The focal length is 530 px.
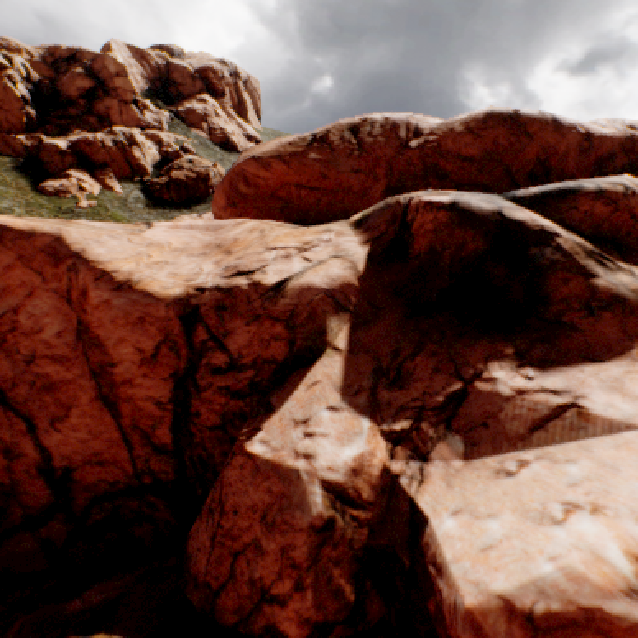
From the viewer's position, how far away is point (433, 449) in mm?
12584

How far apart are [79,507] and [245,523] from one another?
829 centimetres

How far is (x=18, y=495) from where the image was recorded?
18140 millimetres

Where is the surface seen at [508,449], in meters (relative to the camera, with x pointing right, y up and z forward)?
(4.47, -3.01, 12.11)

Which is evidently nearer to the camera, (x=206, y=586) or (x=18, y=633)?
(x=206, y=586)

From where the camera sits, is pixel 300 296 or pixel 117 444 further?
pixel 117 444

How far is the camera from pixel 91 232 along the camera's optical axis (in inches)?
737

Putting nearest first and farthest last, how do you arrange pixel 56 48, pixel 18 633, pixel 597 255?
1. pixel 18 633
2. pixel 597 255
3. pixel 56 48

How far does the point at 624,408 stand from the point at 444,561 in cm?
541

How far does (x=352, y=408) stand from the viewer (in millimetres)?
13395

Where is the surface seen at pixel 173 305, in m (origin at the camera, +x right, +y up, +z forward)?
(-4.34, 0.50, 16.62)

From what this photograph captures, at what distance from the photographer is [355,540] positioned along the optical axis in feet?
37.3

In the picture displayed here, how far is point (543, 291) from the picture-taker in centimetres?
1512

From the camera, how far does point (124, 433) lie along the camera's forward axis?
56.4ft

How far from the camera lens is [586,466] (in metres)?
10.4

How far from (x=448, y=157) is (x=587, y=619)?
18411 mm

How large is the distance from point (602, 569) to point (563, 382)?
5529 mm

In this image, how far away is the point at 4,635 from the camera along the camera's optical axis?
14.2 metres

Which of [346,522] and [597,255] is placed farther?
[597,255]

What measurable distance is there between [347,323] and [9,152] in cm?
5772

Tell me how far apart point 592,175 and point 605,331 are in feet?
32.0

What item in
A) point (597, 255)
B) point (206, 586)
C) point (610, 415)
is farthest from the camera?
point (597, 255)

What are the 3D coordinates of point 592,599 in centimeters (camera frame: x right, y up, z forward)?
(410, -414, 777)
